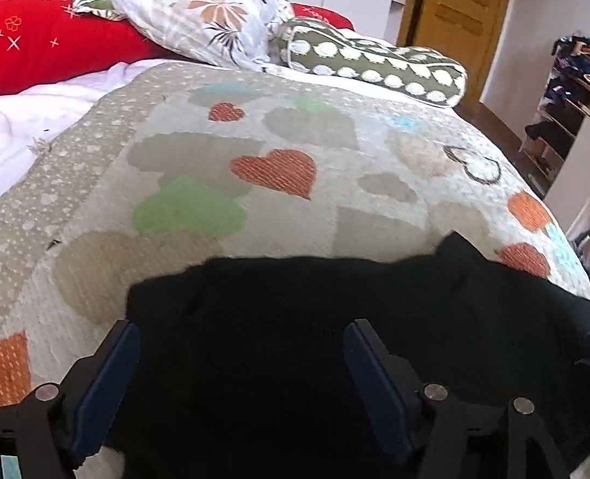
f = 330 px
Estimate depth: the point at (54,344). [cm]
16.2
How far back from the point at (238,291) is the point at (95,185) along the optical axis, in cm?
8.5
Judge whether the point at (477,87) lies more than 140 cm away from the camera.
Yes.
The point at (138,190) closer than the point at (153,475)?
No.
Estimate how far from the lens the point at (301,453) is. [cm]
13.5
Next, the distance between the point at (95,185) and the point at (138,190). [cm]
4.6
